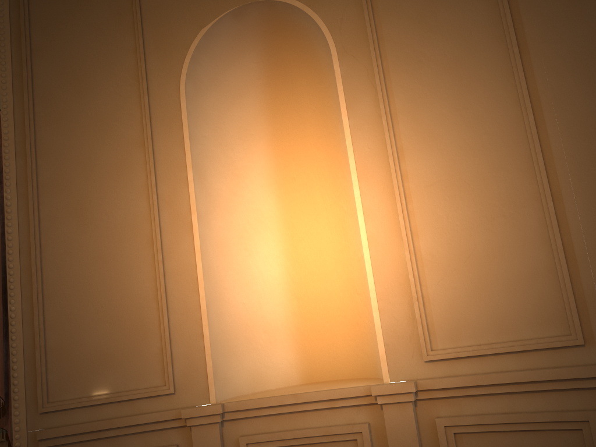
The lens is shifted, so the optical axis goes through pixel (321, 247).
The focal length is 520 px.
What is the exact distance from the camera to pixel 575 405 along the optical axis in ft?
7.06

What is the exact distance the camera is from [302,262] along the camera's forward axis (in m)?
3.23

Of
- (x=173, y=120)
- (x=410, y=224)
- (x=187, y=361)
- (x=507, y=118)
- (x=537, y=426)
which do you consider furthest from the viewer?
(x=173, y=120)

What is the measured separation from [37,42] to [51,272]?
1387 mm

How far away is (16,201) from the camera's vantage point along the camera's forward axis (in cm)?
288

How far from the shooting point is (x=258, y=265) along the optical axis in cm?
321

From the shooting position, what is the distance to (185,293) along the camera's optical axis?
285 centimetres

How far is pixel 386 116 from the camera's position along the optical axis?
2674 millimetres

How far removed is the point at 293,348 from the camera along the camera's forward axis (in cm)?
315

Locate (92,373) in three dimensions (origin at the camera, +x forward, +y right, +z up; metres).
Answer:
(2.77, -1.23, -0.68)

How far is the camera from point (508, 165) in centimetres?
237

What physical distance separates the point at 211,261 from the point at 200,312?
317 mm

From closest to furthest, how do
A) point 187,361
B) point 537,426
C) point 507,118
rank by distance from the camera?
point 537,426 → point 507,118 → point 187,361

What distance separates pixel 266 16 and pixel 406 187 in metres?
1.46

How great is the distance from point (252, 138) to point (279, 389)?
5.23 feet

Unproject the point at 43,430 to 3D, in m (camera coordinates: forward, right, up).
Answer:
(2.64, -1.43, -0.94)

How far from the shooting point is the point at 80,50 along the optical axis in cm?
309

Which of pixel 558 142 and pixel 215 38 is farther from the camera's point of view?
pixel 215 38

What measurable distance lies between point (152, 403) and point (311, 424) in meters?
0.86

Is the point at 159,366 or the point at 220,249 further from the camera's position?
the point at 220,249

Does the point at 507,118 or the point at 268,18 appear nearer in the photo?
the point at 507,118

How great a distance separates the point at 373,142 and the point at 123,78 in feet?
5.15

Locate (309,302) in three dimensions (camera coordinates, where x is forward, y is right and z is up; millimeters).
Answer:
(3190, -77, -344)
